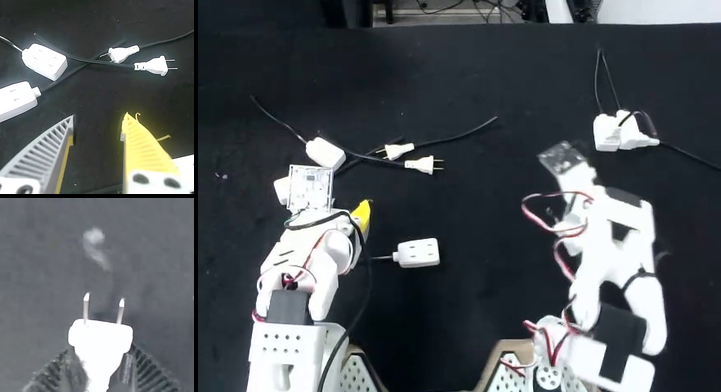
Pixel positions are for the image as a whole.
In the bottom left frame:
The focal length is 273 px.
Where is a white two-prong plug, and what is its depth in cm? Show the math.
Position in the image: (100, 339)
Edge pixels: (68, 334), (122, 358)
Apparent span = √((122 - 68)² + (358 - 334)²) = 59 px
Real span ≈ 2.3 cm
Distance from the camera = focal length × real span / apparent span = 273 × 2.3 / 59 = 10.6 cm
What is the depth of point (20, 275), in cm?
11.3
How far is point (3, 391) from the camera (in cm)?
13.2
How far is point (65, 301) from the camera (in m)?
0.119
